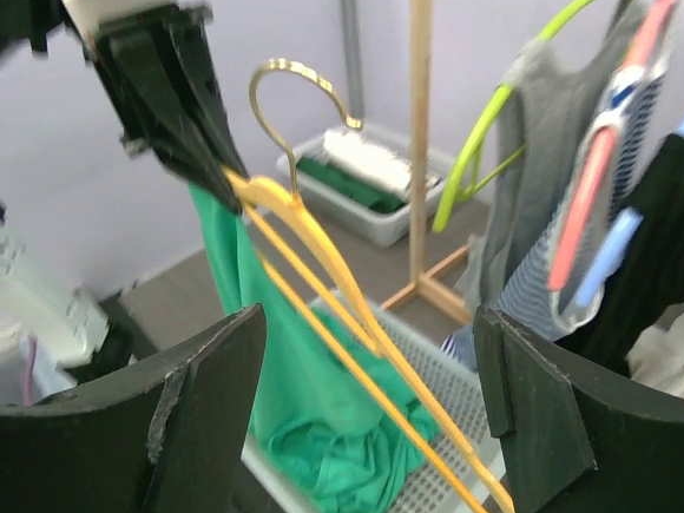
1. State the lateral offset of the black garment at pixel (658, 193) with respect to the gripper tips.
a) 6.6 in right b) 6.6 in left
a
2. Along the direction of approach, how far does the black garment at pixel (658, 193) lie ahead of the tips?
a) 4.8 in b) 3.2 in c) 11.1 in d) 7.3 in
a
